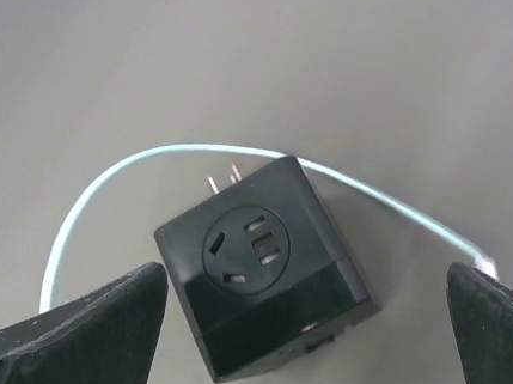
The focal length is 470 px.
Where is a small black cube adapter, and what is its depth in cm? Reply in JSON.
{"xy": [268, 284], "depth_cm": 15.2}
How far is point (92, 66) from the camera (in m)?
0.267
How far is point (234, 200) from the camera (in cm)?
16.2
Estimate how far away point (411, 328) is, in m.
0.196
